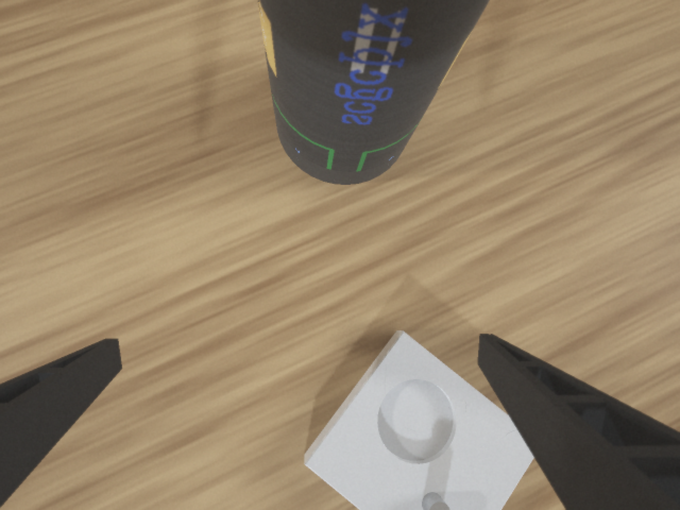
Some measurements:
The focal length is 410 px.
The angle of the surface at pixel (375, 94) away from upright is 0 degrees.
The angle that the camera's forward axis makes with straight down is 10 degrees.
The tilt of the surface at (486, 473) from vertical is 90 degrees.
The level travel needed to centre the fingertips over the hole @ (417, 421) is 5 centimetres.
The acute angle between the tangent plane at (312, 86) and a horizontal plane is 90 degrees.
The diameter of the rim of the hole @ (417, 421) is 3 centimetres.
